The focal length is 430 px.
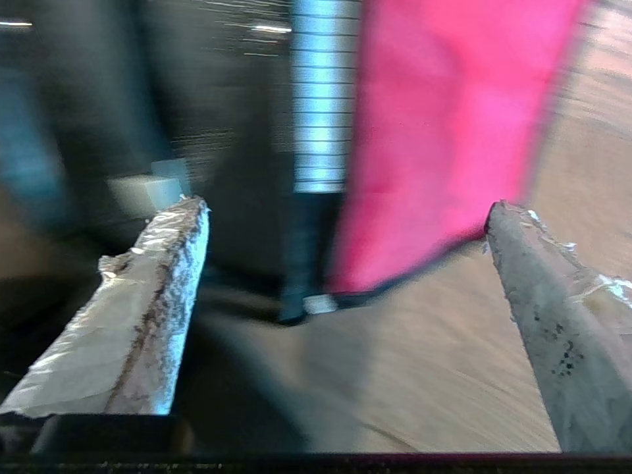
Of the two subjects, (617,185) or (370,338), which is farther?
(370,338)

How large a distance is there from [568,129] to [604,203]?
55 mm

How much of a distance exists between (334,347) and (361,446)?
146 millimetres

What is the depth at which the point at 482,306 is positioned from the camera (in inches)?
13.43

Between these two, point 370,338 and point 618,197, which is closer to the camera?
point 618,197

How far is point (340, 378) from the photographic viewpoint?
1.448 feet

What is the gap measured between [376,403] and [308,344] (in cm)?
9.5

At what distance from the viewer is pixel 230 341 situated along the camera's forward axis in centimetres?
47.4

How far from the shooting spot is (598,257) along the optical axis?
29.1 cm

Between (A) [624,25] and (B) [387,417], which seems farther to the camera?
(B) [387,417]

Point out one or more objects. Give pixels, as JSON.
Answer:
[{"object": "red lid", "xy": [441, 132]}]

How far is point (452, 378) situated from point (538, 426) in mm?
85

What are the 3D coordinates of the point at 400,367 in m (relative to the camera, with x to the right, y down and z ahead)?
(0.080, 0.124, 0.405)

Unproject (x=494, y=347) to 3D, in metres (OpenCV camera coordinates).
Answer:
(0.148, 0.092, 0.355)

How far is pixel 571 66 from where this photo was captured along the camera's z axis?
24.4 centimetres

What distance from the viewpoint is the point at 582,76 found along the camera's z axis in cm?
24.5

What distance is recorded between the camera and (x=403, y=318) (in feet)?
1.23

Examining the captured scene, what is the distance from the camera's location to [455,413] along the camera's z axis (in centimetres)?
40.9
